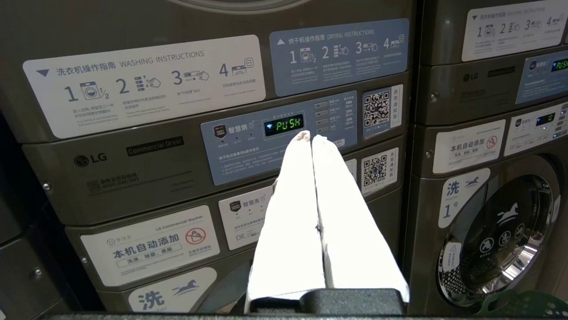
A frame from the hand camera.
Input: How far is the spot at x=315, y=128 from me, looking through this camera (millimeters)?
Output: 510 mm
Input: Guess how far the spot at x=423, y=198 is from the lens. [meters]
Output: 0.731 m
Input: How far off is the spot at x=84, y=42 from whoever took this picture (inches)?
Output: 13.7 in
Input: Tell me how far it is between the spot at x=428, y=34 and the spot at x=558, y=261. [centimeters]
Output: 112.8 cm
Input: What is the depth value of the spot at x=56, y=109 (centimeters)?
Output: 36.1 cm
